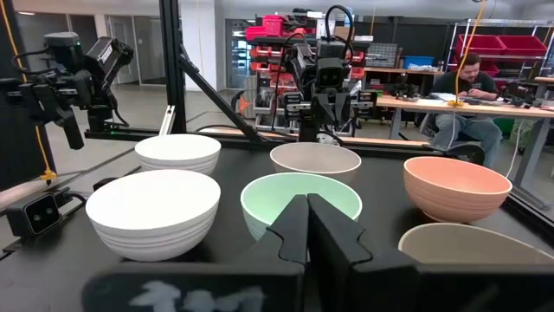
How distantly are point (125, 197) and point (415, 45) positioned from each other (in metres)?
4.366

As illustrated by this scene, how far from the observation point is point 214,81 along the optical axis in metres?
4.640

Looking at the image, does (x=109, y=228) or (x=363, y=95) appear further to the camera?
(x=363, y=95)

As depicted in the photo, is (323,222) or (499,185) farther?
(499,185)

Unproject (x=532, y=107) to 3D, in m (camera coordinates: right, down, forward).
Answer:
(2.106, -0.420, 2.302)

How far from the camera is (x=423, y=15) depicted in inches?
152.91

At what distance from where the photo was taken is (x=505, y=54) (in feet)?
11.076

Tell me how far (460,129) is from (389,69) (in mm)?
1132

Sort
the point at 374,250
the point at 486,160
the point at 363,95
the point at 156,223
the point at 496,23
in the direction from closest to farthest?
1. the point at 374,250
2. the point at 156,223
3. the point at 363,95
4. the point at 486,160
5. the point at 496,23

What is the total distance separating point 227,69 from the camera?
4.627m

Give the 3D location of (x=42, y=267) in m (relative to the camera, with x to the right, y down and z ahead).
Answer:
(-0.273, 0.127, 0.323)

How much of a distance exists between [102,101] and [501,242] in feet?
2.892

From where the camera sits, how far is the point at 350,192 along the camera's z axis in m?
0.378

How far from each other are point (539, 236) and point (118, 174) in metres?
0.759

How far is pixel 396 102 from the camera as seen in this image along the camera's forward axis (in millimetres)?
2198

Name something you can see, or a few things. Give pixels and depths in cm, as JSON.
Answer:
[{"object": "mint bowl", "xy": [270, 198], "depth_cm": 39.3}]

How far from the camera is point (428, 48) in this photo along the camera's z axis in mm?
3847

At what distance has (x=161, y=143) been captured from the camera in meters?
0.545
